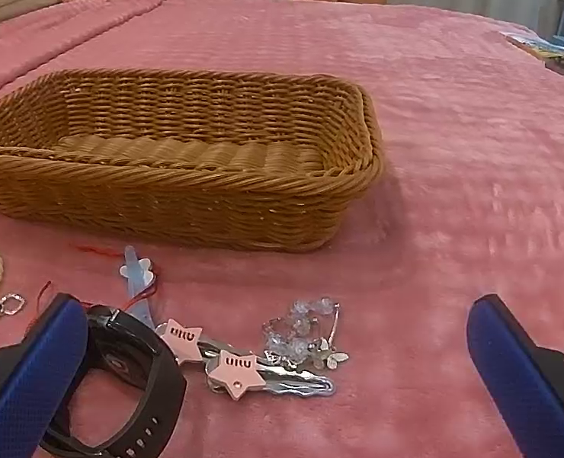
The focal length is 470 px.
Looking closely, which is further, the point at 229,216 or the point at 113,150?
the point at 113,150

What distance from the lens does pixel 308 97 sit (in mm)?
374

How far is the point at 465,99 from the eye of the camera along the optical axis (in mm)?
533

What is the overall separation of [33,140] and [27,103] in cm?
3.2

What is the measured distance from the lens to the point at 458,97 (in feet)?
1.766

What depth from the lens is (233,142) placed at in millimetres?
385

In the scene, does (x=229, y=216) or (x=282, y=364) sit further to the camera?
(x=229, y=216)

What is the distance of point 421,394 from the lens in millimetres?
192

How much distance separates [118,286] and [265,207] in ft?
0.298

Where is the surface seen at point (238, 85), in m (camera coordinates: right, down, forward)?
(-0.037, -0.119, 0.377)

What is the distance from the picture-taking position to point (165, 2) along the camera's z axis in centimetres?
119.8

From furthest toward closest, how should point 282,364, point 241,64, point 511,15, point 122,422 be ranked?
1. point 511,15
2. point 241,64
3. point 282,364
4. point 122,422

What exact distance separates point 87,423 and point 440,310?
0.585 ft

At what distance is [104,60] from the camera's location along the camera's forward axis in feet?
2.090

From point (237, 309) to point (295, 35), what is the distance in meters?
0.721

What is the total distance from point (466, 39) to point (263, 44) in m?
0.482

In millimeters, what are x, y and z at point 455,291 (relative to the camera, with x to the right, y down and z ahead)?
(96, 36, 247)

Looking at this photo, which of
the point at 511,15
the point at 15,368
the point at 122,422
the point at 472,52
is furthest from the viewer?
the point at 511,15

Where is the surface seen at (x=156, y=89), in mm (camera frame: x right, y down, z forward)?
(-109, -119, 384)

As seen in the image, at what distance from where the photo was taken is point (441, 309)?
23.6cm

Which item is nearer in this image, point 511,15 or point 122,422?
point 122,422

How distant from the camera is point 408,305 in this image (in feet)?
0.783

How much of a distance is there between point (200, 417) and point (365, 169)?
14.3 cm
